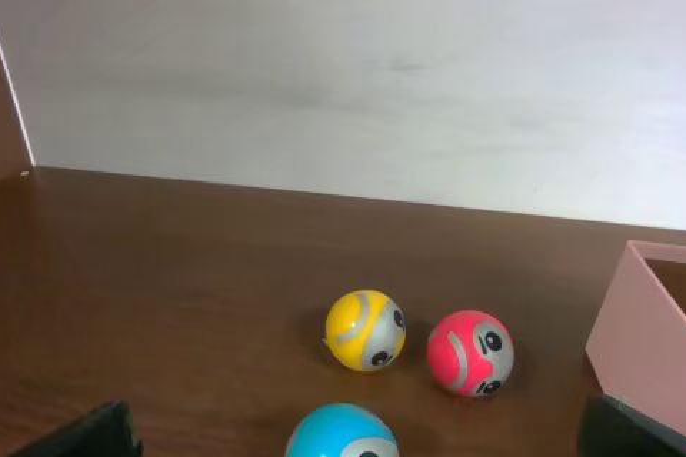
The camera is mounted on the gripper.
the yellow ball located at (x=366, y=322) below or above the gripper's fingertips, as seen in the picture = above
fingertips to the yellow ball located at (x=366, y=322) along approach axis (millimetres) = 198
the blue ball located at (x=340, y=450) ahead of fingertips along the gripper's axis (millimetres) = 87
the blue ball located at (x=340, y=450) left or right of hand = left
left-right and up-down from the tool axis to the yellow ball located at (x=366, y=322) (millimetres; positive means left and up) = [-2, -109]
